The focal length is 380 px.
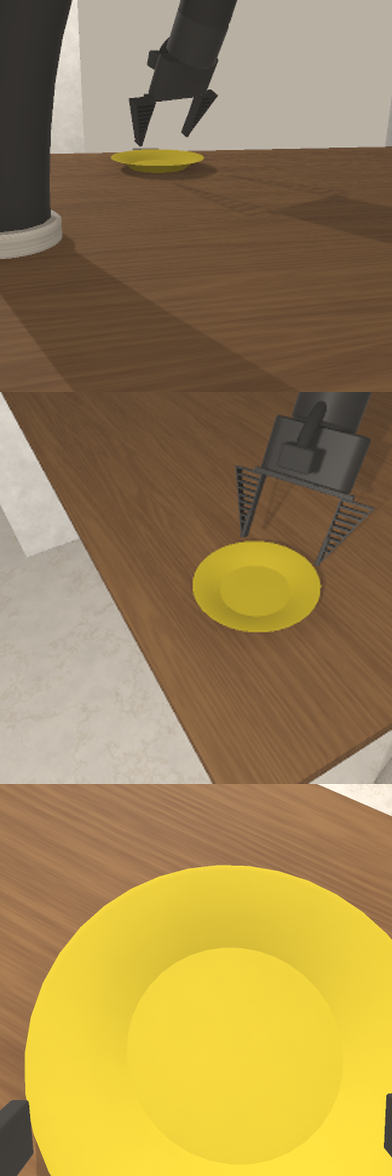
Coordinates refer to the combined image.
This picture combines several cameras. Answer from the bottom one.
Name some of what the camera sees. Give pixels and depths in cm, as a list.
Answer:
- plate [228,1034]: 15.8 cm

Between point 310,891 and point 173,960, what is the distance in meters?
0.067

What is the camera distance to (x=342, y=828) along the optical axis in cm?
20.6

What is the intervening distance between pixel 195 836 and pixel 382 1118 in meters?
0.154

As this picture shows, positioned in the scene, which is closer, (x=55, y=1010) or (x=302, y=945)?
(x=55, y=1010)

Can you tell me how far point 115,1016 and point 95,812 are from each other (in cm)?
11.5

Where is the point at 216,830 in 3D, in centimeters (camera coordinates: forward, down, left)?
(20.2, -7.9, -1.1)

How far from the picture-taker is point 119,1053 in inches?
5.98

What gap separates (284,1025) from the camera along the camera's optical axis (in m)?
0.160

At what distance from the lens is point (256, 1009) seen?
0.532 feet

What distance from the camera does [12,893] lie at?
183 mm

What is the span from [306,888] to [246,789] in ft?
0.265

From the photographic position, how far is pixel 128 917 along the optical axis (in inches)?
6.42

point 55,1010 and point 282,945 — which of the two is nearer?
point 55,1010

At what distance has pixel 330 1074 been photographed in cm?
15.3

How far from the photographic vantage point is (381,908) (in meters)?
0.188

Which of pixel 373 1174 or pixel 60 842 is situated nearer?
pixel 373 1174

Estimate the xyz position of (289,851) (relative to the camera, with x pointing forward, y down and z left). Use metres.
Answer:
(0.199, -0.066, -0.048)
